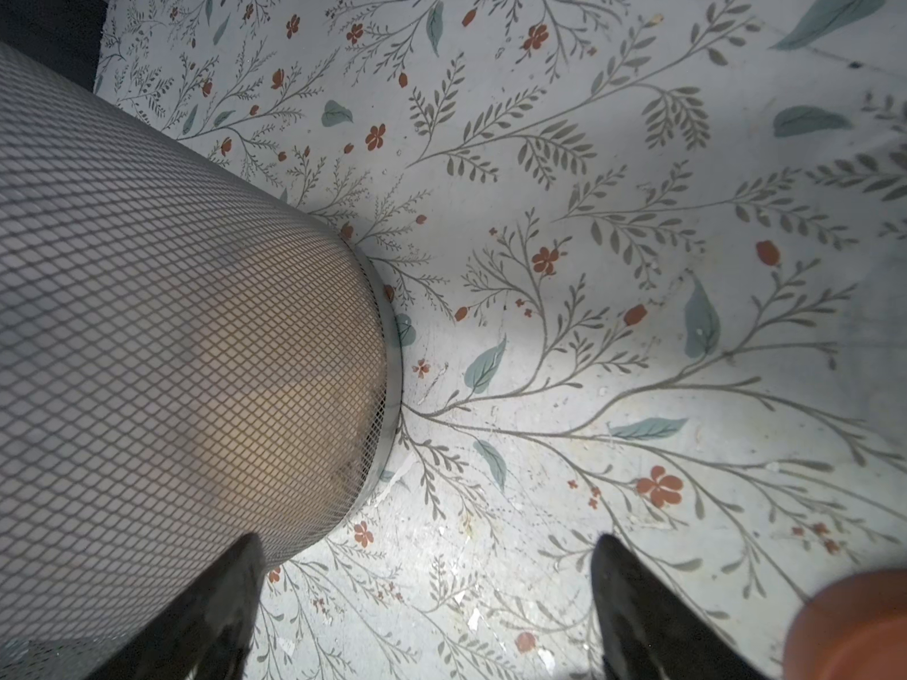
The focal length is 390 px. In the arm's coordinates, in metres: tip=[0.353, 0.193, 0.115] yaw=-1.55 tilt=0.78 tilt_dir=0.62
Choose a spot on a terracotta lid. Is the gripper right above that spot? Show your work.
Terracotta lid: at (874, 648)
Going straight down, the gripper lands at: (539, 483)
Offset right in the image: about 0.101 m
Offset up in the image: about -0.031 m
Image right, in the arm's axes = (cos(yaw), sin(yaw)) = (cos(-1.55), sin(-1.55)) = (0.021, -1.000)
Image up, in the arm's axes = (-sin(yaw), cos(yaw)) = (1.000, 0.021)
Move = offset right * image right + offset up * image up = 0.101 * (0.021, -1.000) + (-0.031) * (1.000, 0.021) = (-0.029, -0.102) m
Target = tip + move = (0.353, 0.193) + (-0.029, -0.102) = (0.324, 0.091) m
Distance to move = sqrt((-0.029)^2 + (-0.102)^2) = 0.106 m
Lined up (within 0.02 m)? 0.106 >= 0.02, so no
